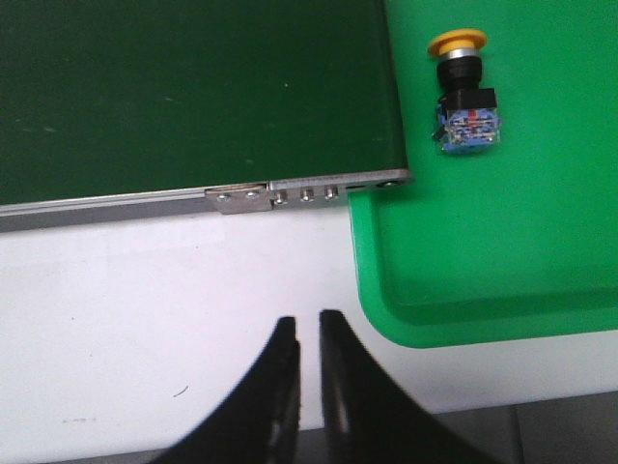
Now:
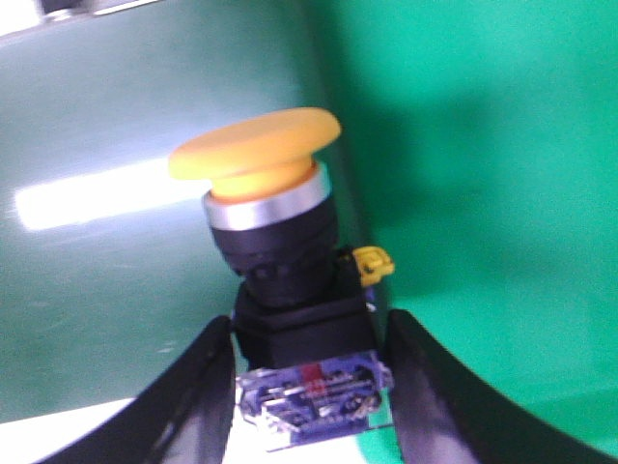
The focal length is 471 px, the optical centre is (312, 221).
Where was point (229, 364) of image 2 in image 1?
on the gripper
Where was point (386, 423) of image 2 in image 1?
on the gripper
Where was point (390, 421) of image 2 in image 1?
on the gripper
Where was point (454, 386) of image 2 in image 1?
on the gripper
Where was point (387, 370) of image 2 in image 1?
on the gripper
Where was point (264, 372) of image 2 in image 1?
moved
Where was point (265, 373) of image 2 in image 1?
moved
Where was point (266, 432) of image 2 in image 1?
moved
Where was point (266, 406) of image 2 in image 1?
moved
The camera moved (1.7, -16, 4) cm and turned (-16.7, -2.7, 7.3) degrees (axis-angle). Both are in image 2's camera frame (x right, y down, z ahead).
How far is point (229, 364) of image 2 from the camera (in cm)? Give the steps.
In image 1: it moves with the camera, so can't triangulate
Depth ≈ 8.9 cm
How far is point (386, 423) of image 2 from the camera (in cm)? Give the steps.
In image 1: it moves with the camera, so can't triangulate
Depth ≈ 9.6 cm
